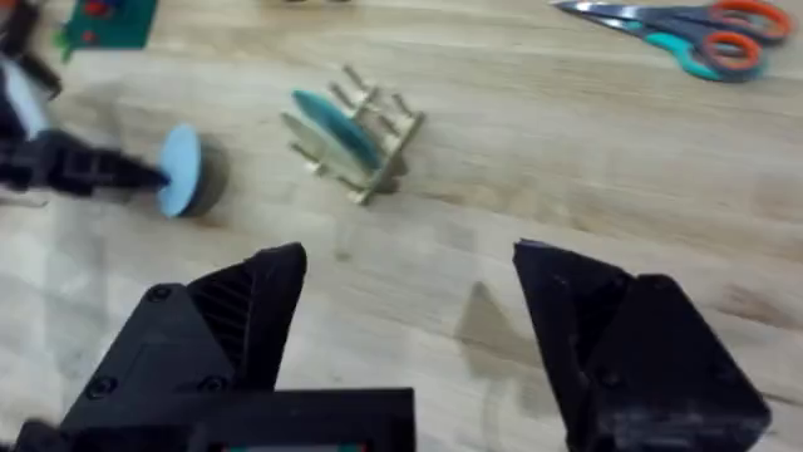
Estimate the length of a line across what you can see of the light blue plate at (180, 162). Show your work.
Actual size ≈ 11.3 cm
Opposite edges: (178, 215), (182, 125)
Size in the image = √((182 − 178)² + (215 − 125)²) = 90 px
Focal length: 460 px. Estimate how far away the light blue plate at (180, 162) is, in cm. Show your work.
Depth = focal length × actual size ÷ size in the image = 460 × 11.3 ÷ 90 = 57.8 cm
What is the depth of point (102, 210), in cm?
62.1
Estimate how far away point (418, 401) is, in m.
0.46
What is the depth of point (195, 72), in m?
0.63
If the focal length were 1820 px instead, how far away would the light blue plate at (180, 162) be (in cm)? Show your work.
Depth = focal length × actual size ÷ size in the image = 1820 × 11.3 ÷ 90 = 228.5 cm
